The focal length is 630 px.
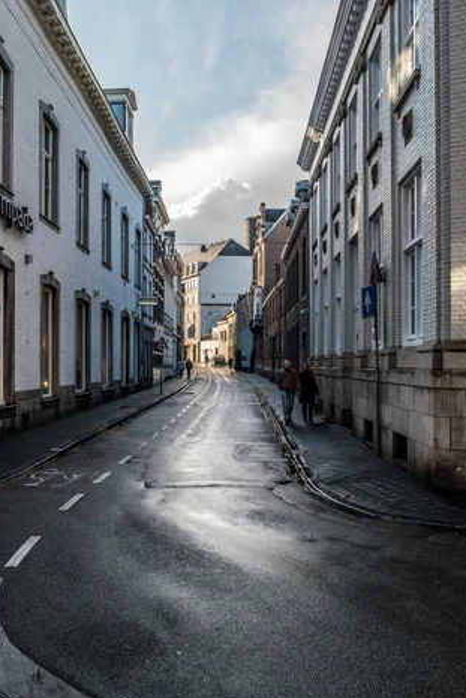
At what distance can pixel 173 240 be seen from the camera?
64.9 meters

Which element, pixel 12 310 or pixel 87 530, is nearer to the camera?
pixel 87 530

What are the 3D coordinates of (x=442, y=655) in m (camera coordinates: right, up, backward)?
(1.24, -1.81, -3.74)

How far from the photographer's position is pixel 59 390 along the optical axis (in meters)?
18.2

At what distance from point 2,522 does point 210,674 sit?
425 centimetres

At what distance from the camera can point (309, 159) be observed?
87.0ft

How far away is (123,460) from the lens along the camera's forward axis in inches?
450

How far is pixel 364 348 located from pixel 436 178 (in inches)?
230

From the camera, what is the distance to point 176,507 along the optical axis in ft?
25.3

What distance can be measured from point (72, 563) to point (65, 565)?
2.7 inches

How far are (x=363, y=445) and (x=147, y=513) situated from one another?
23.0ft

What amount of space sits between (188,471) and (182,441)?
3.96 metres

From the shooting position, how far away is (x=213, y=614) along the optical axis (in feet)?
14.0

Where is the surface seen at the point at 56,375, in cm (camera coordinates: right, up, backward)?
(-509, -76, -1804)

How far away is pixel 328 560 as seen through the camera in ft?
18.5

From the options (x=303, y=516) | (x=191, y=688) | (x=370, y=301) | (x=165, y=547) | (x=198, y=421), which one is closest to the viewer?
(x=191, y=688)

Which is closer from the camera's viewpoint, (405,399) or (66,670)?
(66,670)

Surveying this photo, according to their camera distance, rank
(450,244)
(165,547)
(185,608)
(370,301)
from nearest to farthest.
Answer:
(185,608) < (165,547) < (450,244) < (370,301)

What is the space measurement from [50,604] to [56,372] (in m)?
14.2

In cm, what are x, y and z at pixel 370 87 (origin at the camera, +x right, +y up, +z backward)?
(318, 604, -1488)

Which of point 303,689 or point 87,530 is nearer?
point 303,689

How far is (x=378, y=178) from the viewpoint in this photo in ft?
44.8

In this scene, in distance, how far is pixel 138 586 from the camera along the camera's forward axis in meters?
4.83
